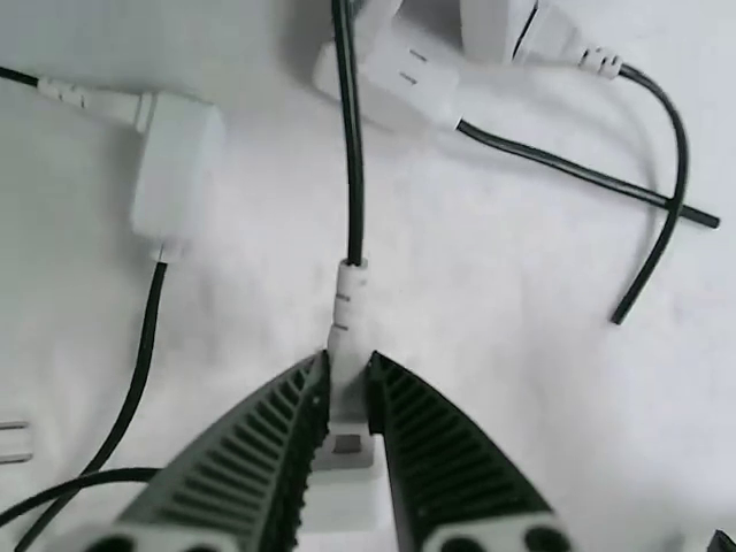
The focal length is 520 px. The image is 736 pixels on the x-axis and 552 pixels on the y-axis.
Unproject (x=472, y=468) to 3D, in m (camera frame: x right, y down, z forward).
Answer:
(0.020, 0.035, 0.092)

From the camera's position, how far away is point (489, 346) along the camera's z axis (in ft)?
0.744

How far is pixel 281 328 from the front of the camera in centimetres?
21.0

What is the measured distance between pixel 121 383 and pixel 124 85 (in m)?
0.113

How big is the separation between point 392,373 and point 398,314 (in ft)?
0.318

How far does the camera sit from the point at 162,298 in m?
0.202

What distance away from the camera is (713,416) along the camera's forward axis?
0.240m

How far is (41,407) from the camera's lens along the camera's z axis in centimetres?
20.1

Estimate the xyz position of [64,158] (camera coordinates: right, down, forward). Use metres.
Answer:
(-0.107, -0.041, 0.192)

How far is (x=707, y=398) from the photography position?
239 mm

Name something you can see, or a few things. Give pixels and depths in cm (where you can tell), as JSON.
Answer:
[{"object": "white plastic plug", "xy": [349, 453]}, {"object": "straight thin black cord", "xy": [576, 169]}, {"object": "curving black cord", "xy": [682, 162]}, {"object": "white oblong connector", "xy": [174, 174], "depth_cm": 19.2}]

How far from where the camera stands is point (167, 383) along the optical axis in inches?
8.10

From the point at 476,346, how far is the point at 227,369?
0.345 feet

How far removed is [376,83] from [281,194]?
2.20 inches

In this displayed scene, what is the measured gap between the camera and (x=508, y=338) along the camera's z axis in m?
0.227
